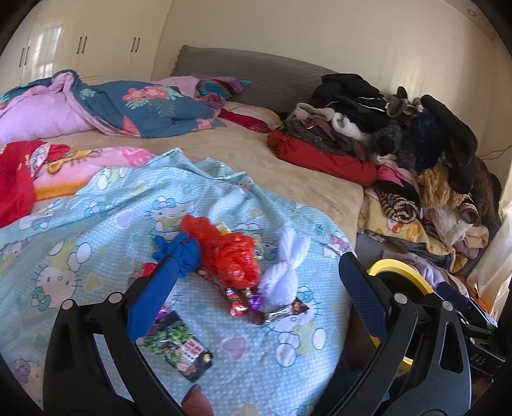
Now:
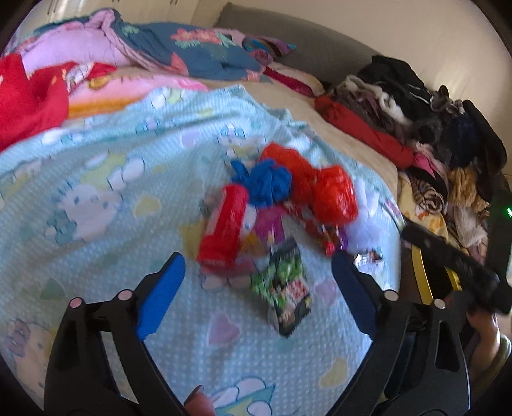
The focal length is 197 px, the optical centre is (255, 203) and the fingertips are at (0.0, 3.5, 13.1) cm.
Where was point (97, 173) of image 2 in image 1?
[59, 258]
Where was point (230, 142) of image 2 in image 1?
[161, 214]
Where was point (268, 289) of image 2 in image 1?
[161, 348]
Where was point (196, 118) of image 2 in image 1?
[131, 196]
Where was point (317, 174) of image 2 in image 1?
[219, 244]
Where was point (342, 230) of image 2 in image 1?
[253, 290]
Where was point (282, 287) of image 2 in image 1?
[176, 346]
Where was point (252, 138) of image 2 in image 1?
[181, 205]
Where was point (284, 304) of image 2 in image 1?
[178, 359]
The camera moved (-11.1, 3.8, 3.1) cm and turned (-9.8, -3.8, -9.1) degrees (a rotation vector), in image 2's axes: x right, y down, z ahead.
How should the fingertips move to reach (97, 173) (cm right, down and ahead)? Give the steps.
Match in image 1: (59, 258)
Lens distortion: too large to triangulate
Depth by eye ≈ 17.0 cm
Right of the camera ≈ -18.1 cm
Down from the camera ≈ -3.5 cm
Offset = (right, down, depth) - fingertips = (-18.1, -3.5, 17.0) - (0.0, 3.5, 13.1) = (-18.1, -7.0, 3.9) cm
Between the fingers? no
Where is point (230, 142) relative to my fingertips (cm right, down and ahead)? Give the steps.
Match in image 1: (161, 214)
Lens distortion: too large to triangulate
Depth by eye ≈ 31.7 cm
Right of the camera ≈ -4.2 cm
Down from the camera ≈ -10.2 cm
Offset = (right, down, depth) - fingertips = (-4.2, -10.2, 31.7) - (0.0, 3.5, 13.1) = (-4.2, -13.7, 18.6) cm
Between the fingers? no
